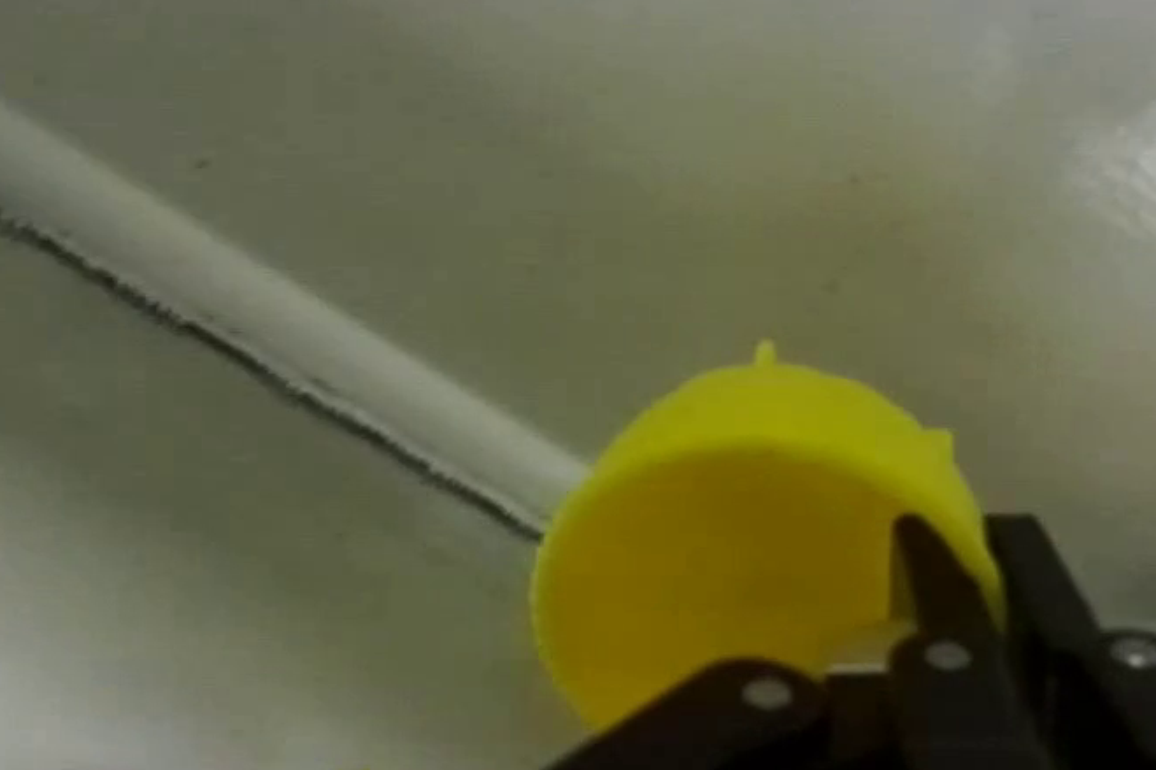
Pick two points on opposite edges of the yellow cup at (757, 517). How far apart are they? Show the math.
True size ~ 5.9 cm
Edge pixels: (529, 588), (955, 457)
Size in pixels = sqrt((955 - 529)**2 + (588 - 457)**2) = 446 px
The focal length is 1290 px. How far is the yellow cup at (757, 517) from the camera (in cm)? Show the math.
Distance = focal length * true size / size in pixels = 1290 * 5.9 / 446 = 17.1 cm
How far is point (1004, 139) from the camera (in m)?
0.186
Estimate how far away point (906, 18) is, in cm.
17.7
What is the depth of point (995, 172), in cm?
18.9
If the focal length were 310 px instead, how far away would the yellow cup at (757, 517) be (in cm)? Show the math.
Distance = focal length * true size / size in pixels = 310 * 5.9 / 446 = 4.1 cm
